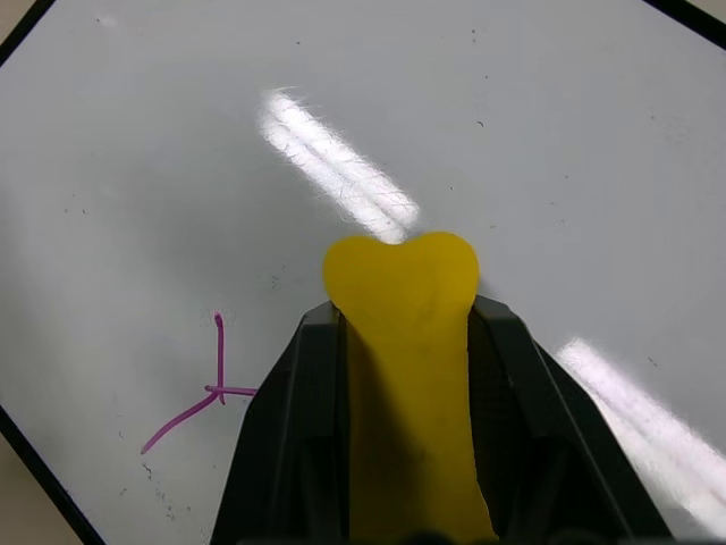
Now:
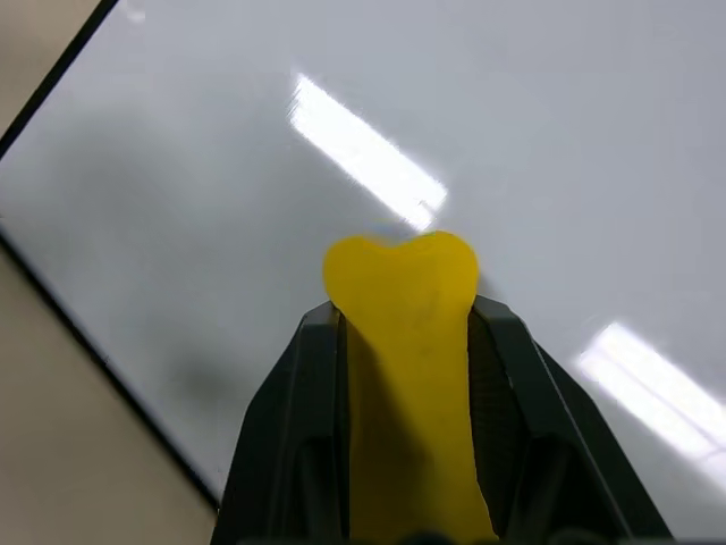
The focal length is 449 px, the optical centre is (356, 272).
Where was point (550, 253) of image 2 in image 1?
hidden
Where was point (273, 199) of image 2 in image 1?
[171, 257]
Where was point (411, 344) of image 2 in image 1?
moved
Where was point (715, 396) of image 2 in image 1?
hidden
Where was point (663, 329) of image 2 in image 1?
hidden
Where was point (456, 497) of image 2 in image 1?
moved
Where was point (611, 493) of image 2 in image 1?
on the gripper
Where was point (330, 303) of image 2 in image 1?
on the gripper
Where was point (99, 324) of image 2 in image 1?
out of view
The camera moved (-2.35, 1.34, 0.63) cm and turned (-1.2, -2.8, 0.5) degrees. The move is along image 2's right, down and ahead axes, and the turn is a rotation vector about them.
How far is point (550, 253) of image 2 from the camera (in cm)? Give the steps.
Match in image 1: hidden, so can't triangulate
Depth ≈ 10.7 cm
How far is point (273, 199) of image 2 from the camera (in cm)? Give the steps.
Match in image 1: (171, 257)
Lens distortion: small
Without the rotation = (171, 257) rotated by (1.2, 2.8, -0.5) degrees = (196, 249)
Shift in x = 196 − 273 = -77 px
Pixels from centre = 196 − 356 = -160 px
Depth = (focal length × move right − pixels from centre × move ahead) / shift = (449 × (-2.35) − (-160) × 0.63) / (-77) = (-1055.15 − (-100.8)) / (-77) = -954.35 / (-77) = 12.4 cm
